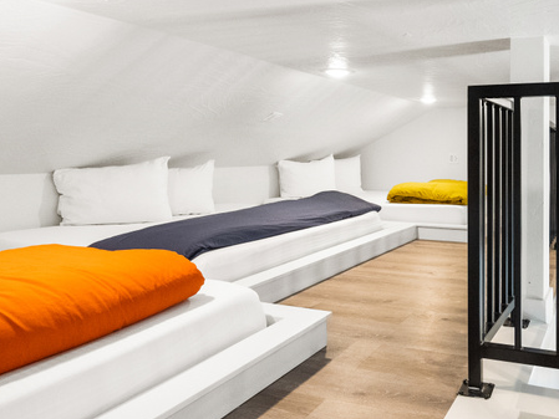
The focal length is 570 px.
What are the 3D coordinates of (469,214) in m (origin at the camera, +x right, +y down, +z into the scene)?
(0.71, 0.02, 2.04)

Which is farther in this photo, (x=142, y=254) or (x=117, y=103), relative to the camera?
(x=117, y=103)

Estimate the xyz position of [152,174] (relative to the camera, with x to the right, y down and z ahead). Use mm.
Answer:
(-890, -270, 4375)

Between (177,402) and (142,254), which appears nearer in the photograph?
(177,402)

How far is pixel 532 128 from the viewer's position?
3.12 metres

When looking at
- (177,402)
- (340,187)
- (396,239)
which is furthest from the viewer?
(340,187)

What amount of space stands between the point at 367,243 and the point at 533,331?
175 cm

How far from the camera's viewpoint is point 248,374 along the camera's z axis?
86.5 inches

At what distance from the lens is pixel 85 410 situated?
177cm

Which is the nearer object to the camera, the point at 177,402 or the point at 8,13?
the point at 177,402

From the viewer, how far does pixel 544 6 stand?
2.45m

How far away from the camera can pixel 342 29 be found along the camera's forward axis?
3024 mm

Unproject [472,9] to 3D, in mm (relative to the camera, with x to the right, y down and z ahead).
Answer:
(922, -954, 2540)

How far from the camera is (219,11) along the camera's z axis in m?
2.74

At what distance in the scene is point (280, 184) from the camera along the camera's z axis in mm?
6300

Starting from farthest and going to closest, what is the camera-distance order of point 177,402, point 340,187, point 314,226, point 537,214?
point 340,187
point 314,226
point 537,214
point 177,402

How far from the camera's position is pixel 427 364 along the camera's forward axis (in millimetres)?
2454

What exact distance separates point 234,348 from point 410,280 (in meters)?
2.03

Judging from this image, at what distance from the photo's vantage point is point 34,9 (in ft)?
8.78

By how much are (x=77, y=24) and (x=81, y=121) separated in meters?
1.00

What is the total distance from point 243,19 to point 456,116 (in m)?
4.76

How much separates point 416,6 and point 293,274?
1787mm

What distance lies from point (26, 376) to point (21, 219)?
2601mm
